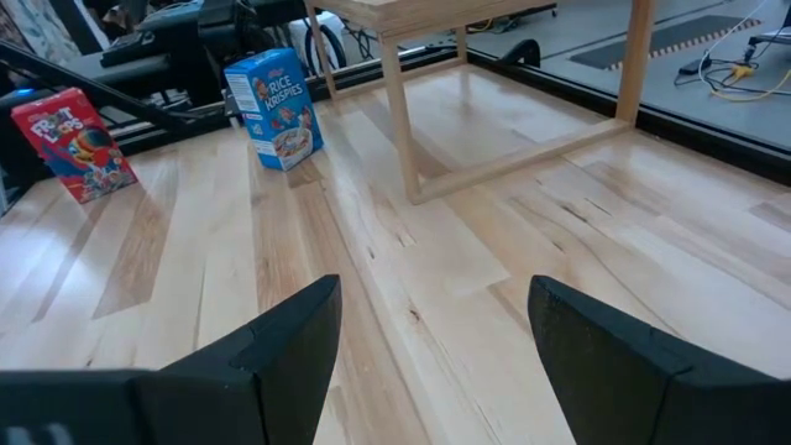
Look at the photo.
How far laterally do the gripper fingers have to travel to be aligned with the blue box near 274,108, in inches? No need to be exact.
left 6 inches
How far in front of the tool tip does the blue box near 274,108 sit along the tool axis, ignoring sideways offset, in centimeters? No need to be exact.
38 centimeters
